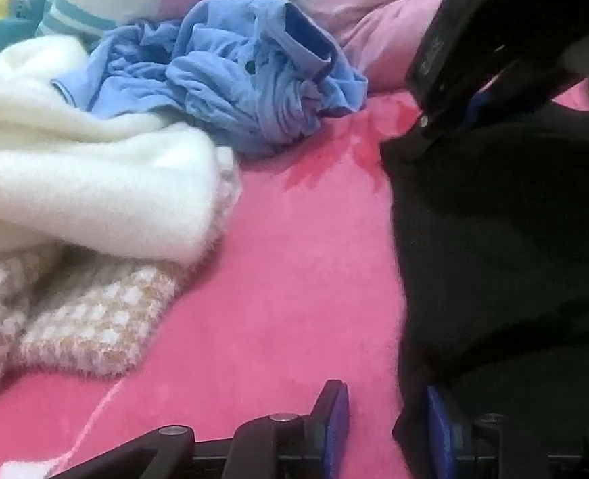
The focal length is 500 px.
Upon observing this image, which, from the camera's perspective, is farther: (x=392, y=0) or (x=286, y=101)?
(x=392, y=0)

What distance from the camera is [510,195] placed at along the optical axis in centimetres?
21.4

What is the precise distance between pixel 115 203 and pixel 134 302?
4.4 cm

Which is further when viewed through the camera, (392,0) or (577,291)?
(392,0)

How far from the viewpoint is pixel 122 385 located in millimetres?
186

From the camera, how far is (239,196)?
30.0cm

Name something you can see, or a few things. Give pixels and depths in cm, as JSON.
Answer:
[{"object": "black shirt", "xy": [554, 255], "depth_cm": 17.3}]

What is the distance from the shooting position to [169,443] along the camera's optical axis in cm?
9.4

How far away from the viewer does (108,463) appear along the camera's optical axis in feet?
0.28

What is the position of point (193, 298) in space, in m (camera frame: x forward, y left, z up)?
(0.226, 0.046, -0.026)

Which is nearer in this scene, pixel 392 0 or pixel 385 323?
pixel 385 323

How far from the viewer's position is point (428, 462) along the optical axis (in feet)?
0.42

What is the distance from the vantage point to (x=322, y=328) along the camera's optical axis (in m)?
0.19

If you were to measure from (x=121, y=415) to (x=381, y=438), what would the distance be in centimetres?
9.7

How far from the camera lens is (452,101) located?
21.4cm

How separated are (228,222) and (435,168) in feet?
0.38

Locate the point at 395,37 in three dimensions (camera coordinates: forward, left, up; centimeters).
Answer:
(38.3, -7.6, 16.5)

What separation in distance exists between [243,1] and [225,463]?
324mm
